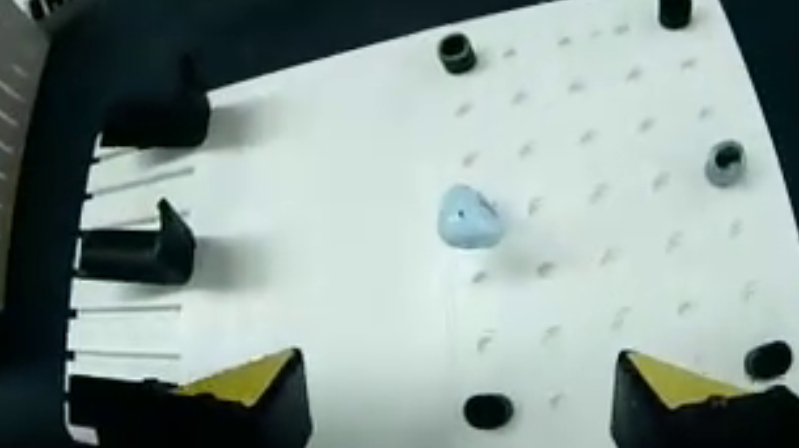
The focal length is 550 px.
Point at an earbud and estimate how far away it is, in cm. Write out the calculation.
Pixel: (467, 213)
Edge pixels: (438, 217), (504, 217)
Apparent span = 504 - 438 = 66 px
Physical span ~ 1.8 cm
Depth = focal length * physical span / apparent span = 550 * 1.8 / 66 = 15.0 cm
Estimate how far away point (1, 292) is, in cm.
23.9
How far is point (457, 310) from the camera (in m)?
0.166
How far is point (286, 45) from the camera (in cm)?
24.5
